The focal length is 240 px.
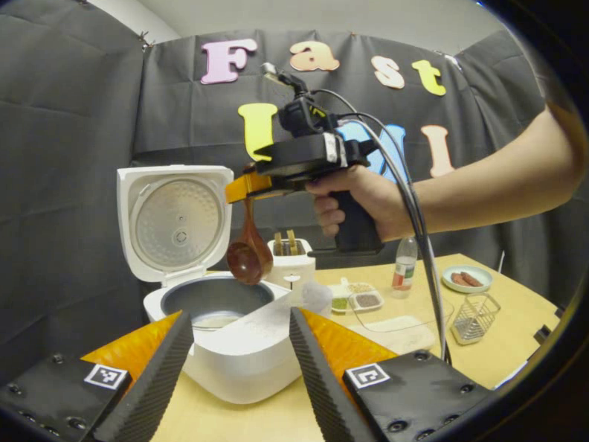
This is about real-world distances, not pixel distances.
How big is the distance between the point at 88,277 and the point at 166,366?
89.8 cm

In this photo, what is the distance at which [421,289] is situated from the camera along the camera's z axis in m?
0.697

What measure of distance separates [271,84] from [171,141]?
51.6 centimetres

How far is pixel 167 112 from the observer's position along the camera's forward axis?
2.696ft

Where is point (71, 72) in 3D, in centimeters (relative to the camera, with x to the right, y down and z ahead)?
(-74.8, -62.3, 38.8)

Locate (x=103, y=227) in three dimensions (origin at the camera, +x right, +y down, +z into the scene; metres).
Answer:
(-0.732, 0.037, 0.706)

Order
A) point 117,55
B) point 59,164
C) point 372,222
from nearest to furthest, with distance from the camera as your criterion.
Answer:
point 372,222
point 59,164
point 117,55

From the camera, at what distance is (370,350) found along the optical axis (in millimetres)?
93

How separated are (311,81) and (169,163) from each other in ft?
2.456

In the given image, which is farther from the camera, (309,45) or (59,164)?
(309,45)

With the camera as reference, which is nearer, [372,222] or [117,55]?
[372,222]

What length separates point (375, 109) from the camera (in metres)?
0.907

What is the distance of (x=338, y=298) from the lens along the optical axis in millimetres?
680

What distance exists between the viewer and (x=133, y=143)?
82.8 cm

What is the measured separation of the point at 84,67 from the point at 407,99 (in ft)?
4.652

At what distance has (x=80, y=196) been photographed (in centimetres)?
58.4

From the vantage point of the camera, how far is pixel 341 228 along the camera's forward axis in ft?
0.803
